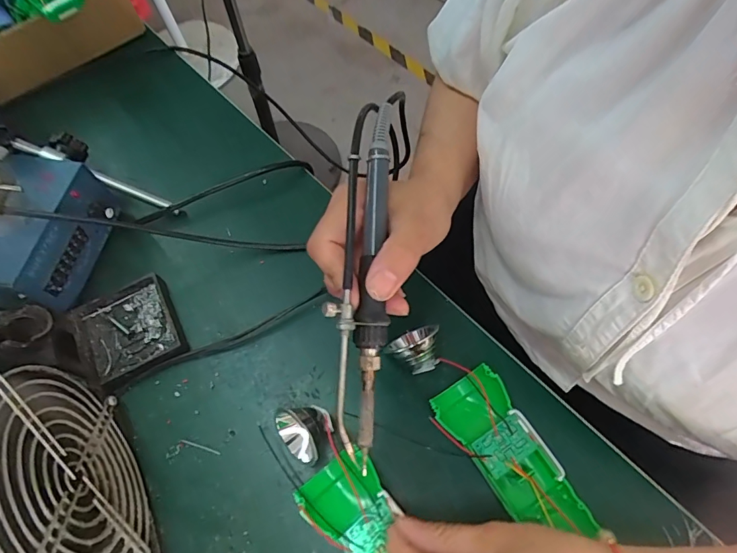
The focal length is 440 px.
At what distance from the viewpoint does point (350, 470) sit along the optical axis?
29.3cm

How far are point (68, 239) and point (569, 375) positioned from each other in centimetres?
39.3

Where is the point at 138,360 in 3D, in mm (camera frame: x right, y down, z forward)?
(-174, 64, 332)

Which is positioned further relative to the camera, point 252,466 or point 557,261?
point 252,466

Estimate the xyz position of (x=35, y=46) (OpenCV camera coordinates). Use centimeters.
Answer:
(-27.4, -19.0, 36.2)

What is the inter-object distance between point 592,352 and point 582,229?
0.244ft

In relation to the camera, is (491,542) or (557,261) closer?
(491,542)

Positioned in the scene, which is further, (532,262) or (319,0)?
(319,0)

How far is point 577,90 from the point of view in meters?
0.225

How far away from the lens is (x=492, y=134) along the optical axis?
27.8 centimetres

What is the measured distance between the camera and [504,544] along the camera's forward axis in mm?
222

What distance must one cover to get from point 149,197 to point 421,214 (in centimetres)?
24.3

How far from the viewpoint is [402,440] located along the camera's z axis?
322 mm

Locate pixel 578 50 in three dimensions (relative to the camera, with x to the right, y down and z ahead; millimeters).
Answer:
(104, -111, 217)

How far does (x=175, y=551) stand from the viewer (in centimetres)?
28.6

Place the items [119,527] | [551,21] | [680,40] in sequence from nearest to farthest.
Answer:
1. [680,40]
2. [551,21]
3. [119,527]

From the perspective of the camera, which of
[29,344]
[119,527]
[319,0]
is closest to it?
[119,527]

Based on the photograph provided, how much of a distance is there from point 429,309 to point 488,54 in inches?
7.43

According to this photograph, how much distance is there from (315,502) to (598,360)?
0.656ft

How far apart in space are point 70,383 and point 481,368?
269 mm

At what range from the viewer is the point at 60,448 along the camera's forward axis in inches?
9.29

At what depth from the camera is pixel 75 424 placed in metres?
0.257

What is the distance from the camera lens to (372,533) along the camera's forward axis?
0.268m
